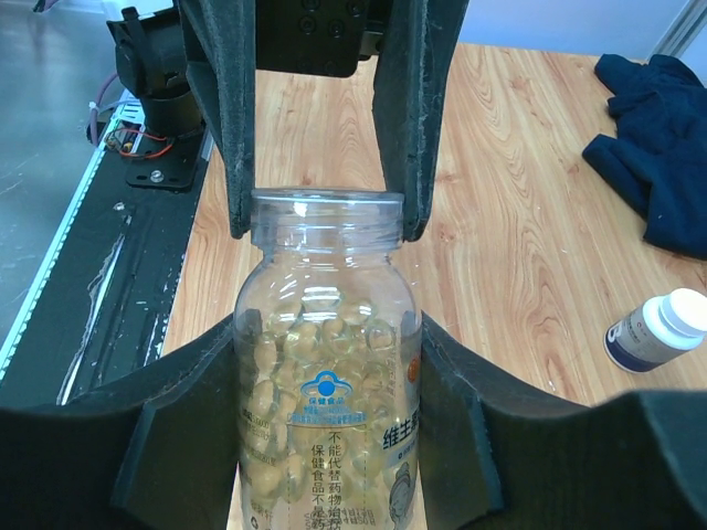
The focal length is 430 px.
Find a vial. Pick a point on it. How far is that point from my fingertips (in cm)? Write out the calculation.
Where the fingertips would meet: at (331, 319), depth ≈ 14.9 cm
Vial: at (666, 328), depth ≈ 35.5 cm
Forward = object depth - fingertip depth = 35.5 - 14.9 = 20.6 cm
Right of the fingertips ≈ 27.1 cm
Down from the fingertips ≈ 3.6 cm
Total distance = √(forward² + right² + down²) = √(20.6² + 27.1² + 3.6²) = 34.2 cm
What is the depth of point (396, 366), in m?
0.102
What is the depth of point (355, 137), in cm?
55.5
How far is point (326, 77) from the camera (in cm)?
62.0
